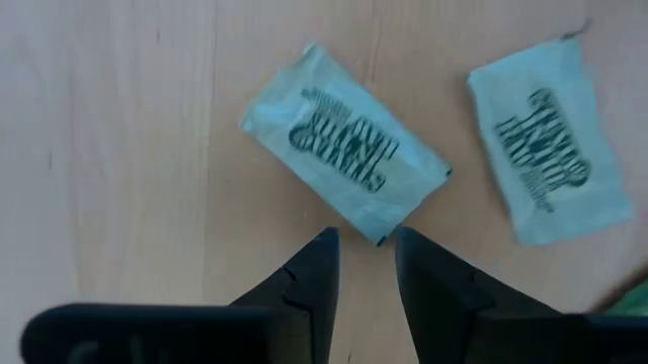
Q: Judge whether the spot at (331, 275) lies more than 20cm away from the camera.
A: no
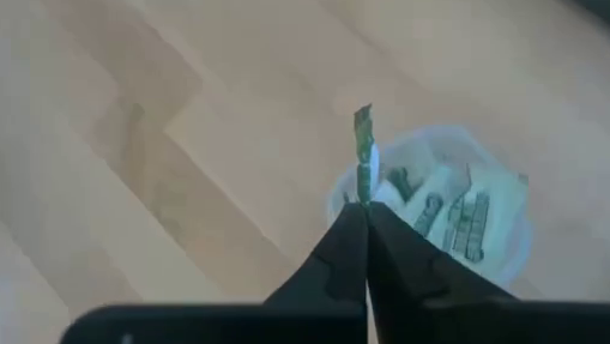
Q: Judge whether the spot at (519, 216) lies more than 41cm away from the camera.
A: no
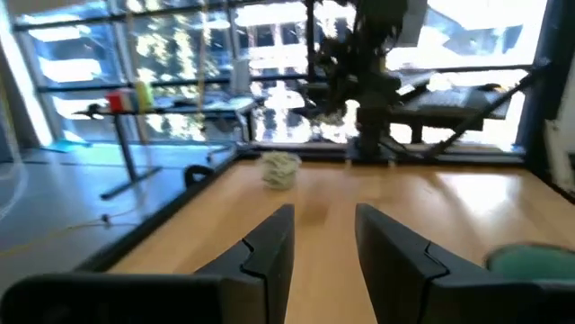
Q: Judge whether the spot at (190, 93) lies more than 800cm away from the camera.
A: no
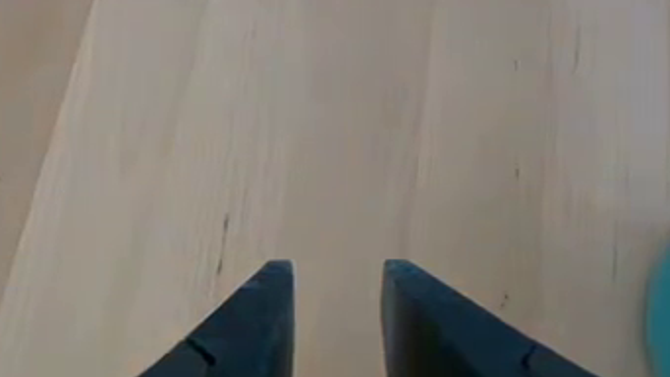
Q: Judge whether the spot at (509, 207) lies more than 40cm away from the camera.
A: no
